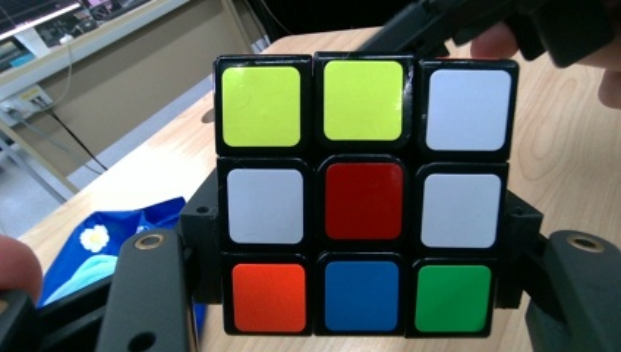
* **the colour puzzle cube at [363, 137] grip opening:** 6.1 cm
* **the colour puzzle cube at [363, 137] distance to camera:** 6.5 cm
